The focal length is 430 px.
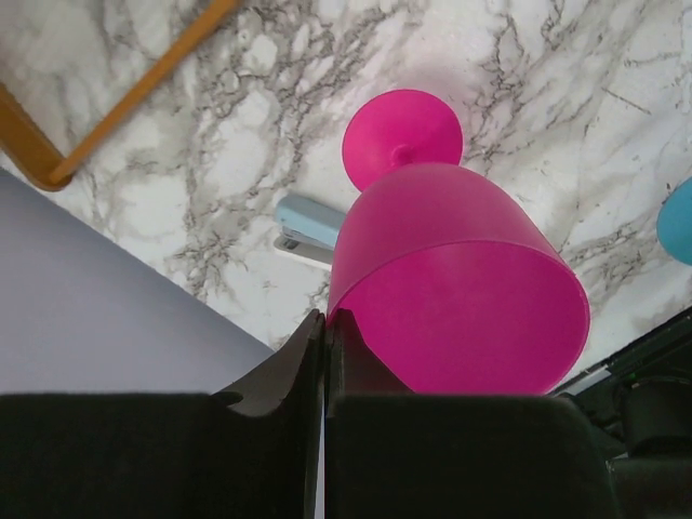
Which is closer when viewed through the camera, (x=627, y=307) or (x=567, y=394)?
(x=627, y=307)

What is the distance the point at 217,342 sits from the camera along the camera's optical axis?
1.702 feet

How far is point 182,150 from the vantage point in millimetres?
383

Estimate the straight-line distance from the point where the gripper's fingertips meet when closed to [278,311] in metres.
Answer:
0.32

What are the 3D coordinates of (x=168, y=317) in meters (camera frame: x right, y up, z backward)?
(-0.221, -0.063, -0.512)

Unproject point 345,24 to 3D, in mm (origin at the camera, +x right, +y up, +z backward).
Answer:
(-3, 159, -279)

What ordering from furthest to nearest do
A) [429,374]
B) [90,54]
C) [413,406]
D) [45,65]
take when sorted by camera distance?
[45,65], [90,54], [429,374], [413,406]

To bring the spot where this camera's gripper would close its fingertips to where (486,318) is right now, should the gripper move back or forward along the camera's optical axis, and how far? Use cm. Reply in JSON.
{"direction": "forward", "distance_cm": 2.8}

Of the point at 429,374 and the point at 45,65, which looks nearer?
the point at 429,374

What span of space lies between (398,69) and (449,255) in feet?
0.51

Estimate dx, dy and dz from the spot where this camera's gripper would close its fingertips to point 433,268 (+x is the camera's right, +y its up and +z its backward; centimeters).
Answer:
(4.6, 1.7, -4.7)

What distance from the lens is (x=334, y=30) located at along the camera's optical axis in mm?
283

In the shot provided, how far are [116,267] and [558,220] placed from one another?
1.615ft

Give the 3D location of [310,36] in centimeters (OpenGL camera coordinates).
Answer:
(-2.7, 15.8, -29.1)

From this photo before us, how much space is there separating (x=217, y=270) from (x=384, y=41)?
0.29m

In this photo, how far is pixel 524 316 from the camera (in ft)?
0.53

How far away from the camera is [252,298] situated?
0.46 metres

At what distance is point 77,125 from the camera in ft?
1.35

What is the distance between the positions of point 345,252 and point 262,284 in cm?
31.1

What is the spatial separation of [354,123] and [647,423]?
11.56 inches

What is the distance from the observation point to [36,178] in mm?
414

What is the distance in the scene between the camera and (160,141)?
1.266 feet

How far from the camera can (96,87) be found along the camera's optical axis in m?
0.38

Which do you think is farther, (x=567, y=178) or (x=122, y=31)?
(x=122, y=31)

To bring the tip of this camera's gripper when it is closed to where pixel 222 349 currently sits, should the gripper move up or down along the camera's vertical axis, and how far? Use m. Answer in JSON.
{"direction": "down", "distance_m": 0.084}

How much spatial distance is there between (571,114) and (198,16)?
27.1 centimetres

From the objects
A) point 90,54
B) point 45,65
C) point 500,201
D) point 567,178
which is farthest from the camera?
point 45,65
